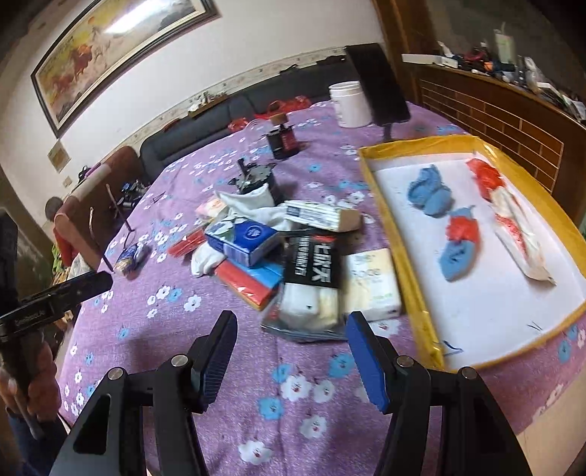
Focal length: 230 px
Depth of point <217, 208> from the viewer? Use inches.
=> Roughly 14 inches from the viewpoint.
How far does point <353, 78> lie from the point of view of this shot? Use inches.
=> The depth is 52 inches.
Is point <245, 326> or point <170, 294> the nearer one?
=> The nearer one is point <245, 326>.
